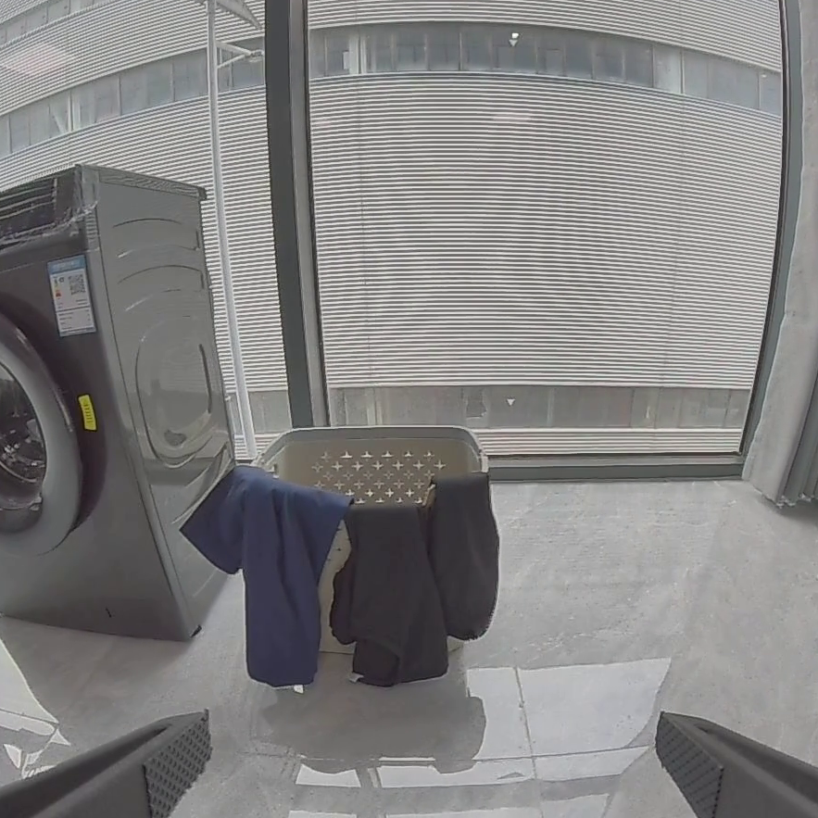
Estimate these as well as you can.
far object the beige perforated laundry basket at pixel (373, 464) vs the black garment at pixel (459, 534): The beige perforated laundry basket.
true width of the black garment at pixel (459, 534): 10.3cm.
